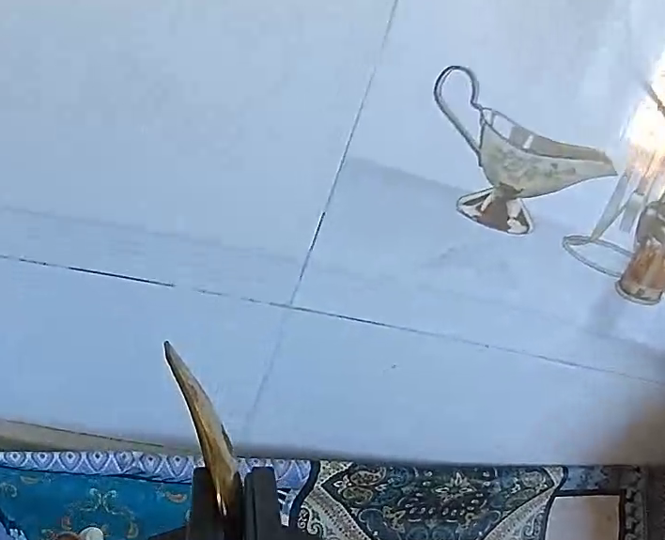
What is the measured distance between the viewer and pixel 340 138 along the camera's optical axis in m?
0.29

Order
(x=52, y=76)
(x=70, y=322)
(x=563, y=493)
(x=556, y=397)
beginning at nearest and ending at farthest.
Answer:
1. (x=52, y=76)
2. (x=70, y=322)
3. (x=556, y=397)
4. (x=563, y=493)

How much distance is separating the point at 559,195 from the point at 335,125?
144mm

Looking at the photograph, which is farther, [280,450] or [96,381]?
[280,450]

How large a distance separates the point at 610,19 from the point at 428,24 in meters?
0.11

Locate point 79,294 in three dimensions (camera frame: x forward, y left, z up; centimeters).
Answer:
(30.0, 14.0, -1.2)

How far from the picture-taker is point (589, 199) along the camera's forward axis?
0.33 m

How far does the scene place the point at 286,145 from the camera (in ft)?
0.93

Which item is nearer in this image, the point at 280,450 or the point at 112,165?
the point at 112,165

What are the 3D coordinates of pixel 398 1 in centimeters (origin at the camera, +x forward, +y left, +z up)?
(25.7, -3.6, 13.0)

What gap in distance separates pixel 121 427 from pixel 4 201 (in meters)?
0.17

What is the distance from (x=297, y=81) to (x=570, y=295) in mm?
230

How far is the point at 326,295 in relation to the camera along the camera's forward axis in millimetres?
334

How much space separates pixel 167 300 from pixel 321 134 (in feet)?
0.41

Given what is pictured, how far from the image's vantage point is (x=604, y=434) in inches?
18.18

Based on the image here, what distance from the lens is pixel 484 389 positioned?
39.9 centimetres

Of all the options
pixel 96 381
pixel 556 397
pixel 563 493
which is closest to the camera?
pixel 96 381

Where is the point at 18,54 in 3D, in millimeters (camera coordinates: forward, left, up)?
(231, 142, 107)

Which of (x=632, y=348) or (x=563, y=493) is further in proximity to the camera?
(x=563, y=493)

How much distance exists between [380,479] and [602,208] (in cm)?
24.2

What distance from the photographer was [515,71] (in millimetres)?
285

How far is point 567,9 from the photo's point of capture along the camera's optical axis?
27.1cm

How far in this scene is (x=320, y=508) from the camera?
1.336 ft
